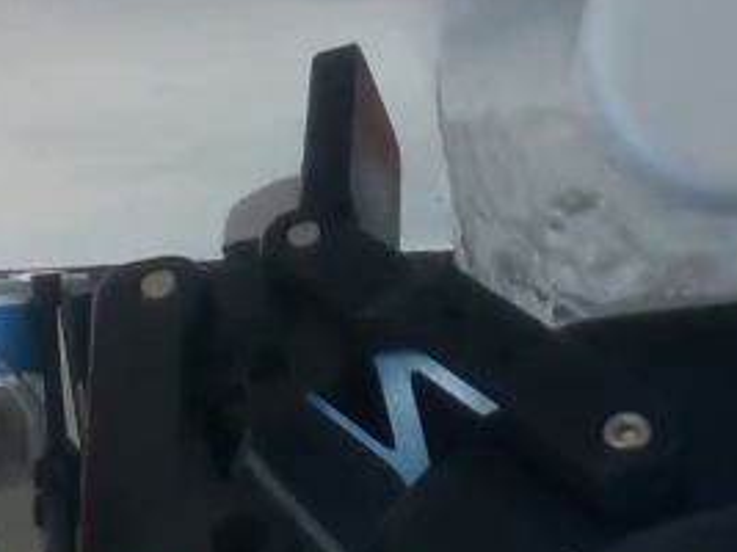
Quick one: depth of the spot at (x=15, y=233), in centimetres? ~61 cm
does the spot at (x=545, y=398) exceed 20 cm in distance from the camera no
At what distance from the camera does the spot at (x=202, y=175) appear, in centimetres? ~49 cm
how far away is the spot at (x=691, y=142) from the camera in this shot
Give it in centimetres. ~18 cm
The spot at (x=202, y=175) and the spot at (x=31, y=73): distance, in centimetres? ~18 cm
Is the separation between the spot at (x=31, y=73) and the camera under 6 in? no
